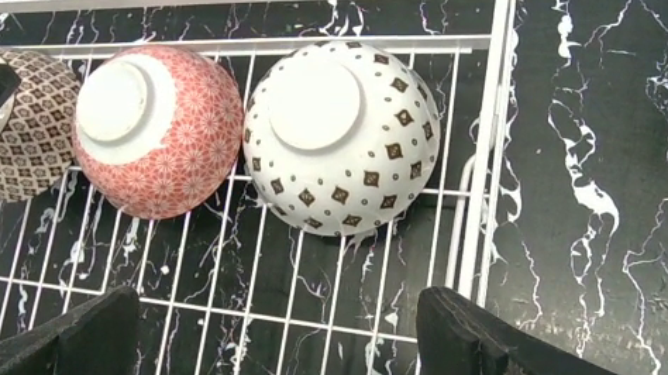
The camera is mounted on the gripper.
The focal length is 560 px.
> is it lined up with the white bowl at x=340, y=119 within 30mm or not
No
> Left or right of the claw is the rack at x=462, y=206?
right
